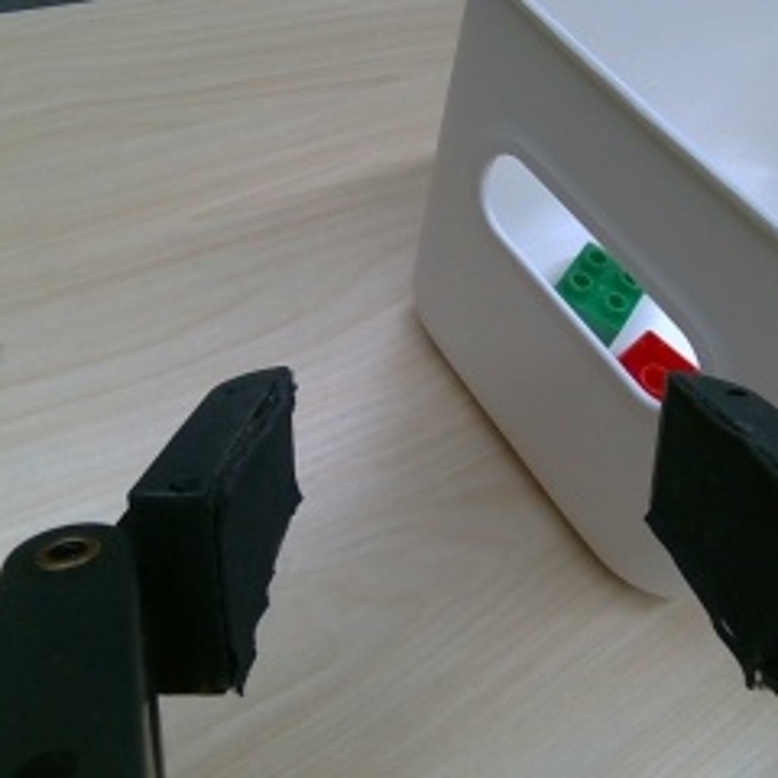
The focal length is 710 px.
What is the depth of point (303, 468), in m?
0.25
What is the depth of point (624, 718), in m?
0.22
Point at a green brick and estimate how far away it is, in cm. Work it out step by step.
Location: (601, 293)
Endpoints: (570, 262), (627, 319)
Apparent size = √((627 − 570)² + (319 − 262)²) = 81 px
Real size ≈ 3.4 cm
Distance from the camera = focal length × real size ÷ apparent size = 710 × 3.4 ÷ 81 = 29.8 cm
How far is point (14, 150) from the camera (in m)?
0.31
